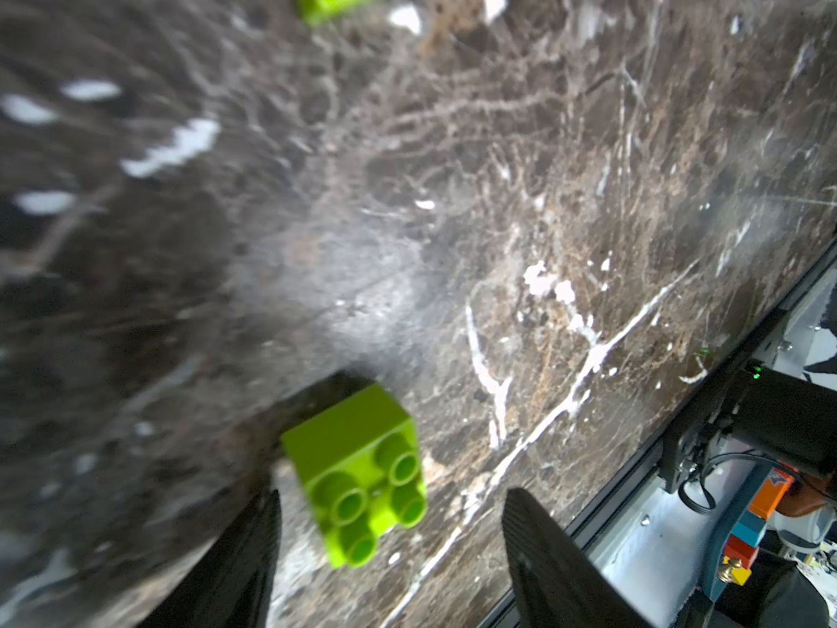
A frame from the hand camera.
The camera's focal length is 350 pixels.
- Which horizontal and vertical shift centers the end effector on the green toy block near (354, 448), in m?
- 0.008 m to the left and 0.019 m up
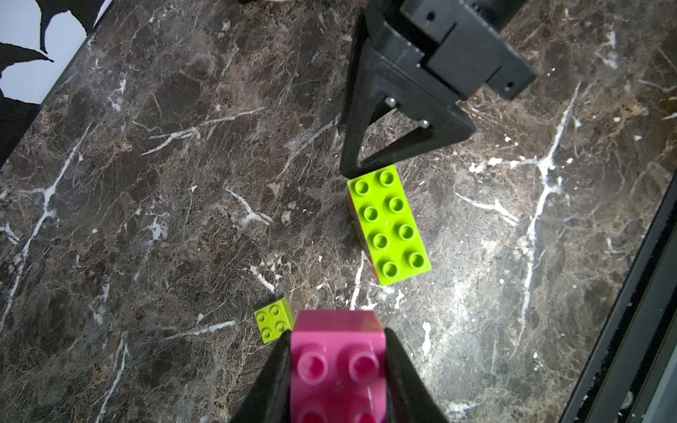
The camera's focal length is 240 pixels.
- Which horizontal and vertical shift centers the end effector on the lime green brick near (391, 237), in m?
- 0.036 m to the right and 0.007 m up
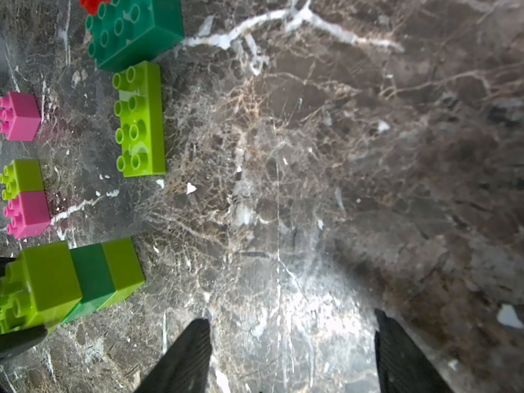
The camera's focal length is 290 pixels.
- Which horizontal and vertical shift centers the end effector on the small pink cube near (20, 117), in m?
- 0.253 m to the left and 0.005 m up
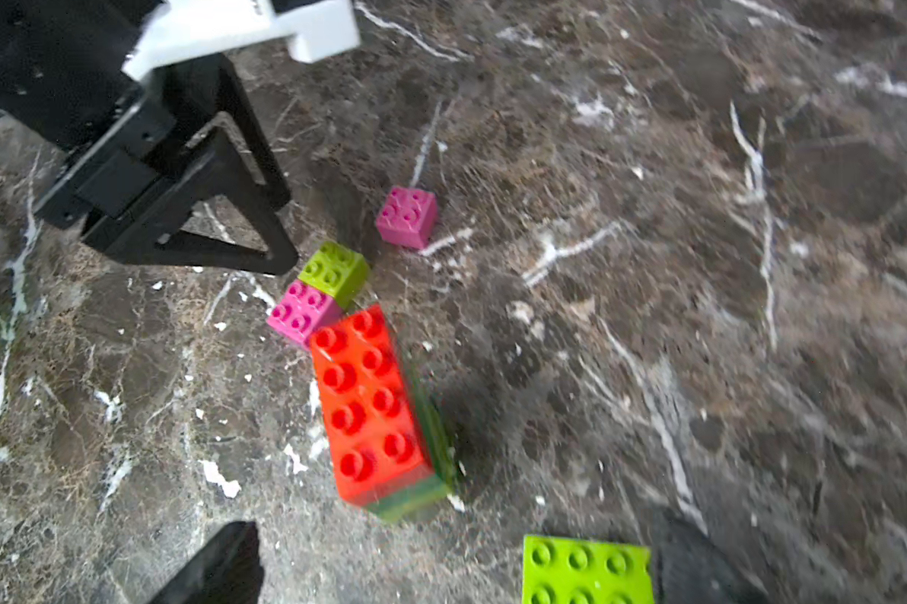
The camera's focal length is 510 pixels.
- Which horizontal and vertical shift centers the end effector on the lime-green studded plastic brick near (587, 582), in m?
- 0.058 m to the right and 0.134 m down
